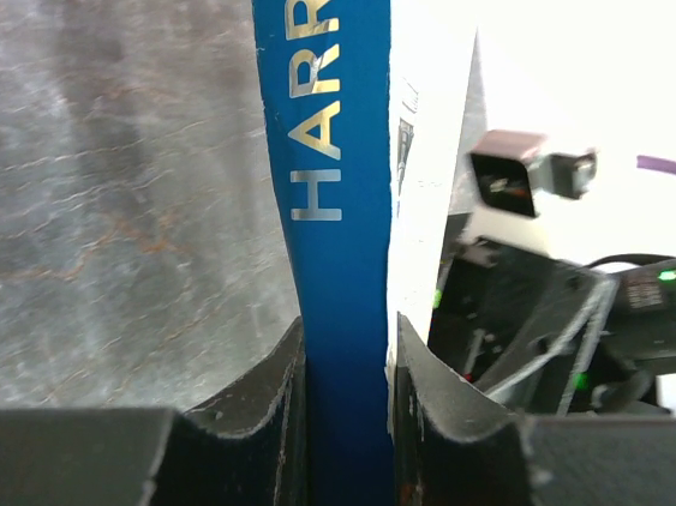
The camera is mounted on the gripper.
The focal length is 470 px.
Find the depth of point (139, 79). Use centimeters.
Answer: 26.4 cm
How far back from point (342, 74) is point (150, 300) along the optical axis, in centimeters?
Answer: 16.6 cm
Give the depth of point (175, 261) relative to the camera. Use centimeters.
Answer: 27.5 cm
